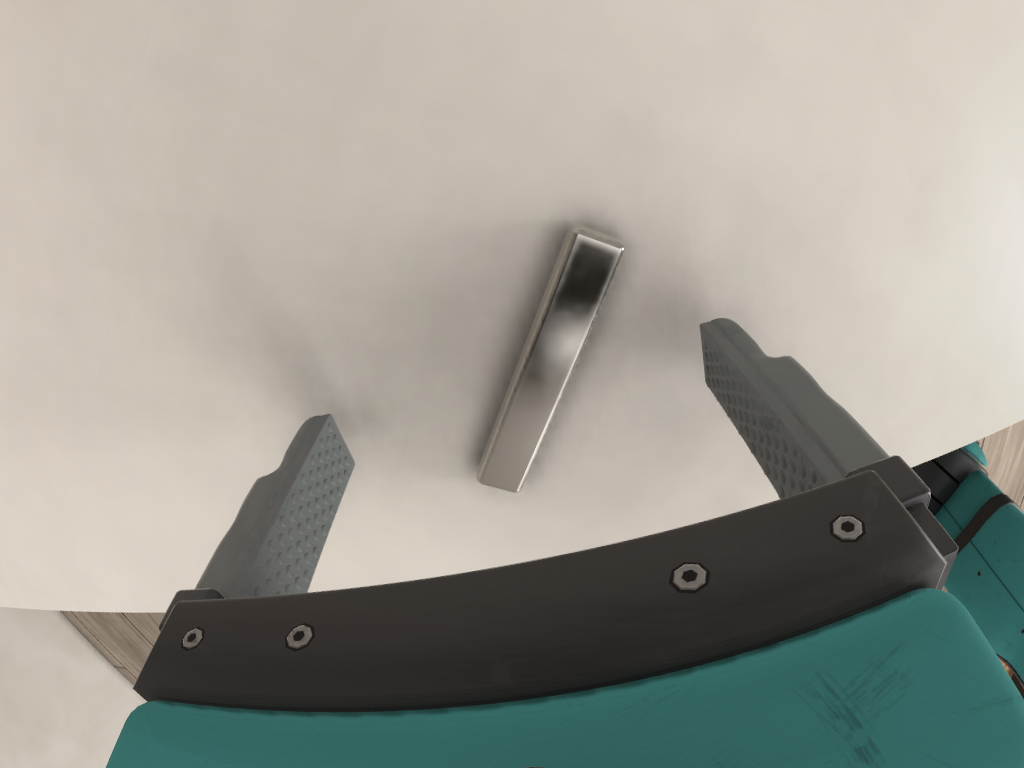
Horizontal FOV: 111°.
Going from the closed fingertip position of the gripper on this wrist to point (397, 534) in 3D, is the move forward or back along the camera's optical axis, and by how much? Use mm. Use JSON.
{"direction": "forward", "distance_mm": 43}

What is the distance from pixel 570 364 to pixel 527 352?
1.3 centimetres

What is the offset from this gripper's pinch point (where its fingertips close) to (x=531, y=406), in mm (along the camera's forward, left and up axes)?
(8, -5, -3)

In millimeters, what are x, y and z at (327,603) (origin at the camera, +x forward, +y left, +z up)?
(66, 26, -30)

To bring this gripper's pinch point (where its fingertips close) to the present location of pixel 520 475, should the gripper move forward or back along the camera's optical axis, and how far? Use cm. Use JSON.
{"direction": "forward", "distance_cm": 2.0}

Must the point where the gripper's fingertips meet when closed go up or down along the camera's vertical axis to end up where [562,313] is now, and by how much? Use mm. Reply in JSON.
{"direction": "up", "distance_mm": 24}

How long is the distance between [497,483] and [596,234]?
8.7cm

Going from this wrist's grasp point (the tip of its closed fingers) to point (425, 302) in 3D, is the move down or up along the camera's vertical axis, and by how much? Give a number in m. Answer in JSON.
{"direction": "up", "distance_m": 0.028}

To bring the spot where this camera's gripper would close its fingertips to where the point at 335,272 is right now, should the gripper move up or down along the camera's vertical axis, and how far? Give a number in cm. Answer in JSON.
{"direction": "up", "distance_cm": 3.7}

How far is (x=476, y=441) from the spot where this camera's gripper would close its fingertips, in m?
0.031

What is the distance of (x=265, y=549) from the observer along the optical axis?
104mm

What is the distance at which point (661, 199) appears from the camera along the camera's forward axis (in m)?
0.139

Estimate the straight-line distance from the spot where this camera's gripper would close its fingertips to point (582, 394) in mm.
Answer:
26

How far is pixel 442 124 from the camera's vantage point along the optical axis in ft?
0.425

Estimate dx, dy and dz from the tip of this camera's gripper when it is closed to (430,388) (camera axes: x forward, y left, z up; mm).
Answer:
(14, 27, 3)

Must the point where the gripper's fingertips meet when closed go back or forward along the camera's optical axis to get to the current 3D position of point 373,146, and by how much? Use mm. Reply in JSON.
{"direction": "back", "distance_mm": 21}

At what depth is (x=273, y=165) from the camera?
0.133 m

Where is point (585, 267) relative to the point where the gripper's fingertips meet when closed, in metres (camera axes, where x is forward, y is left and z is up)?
(-0.012, -0.019, 0.036)

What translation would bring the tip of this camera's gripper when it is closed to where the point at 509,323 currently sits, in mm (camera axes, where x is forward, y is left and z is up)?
(4, 2, 22)

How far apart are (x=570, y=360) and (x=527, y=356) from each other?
0.041ft
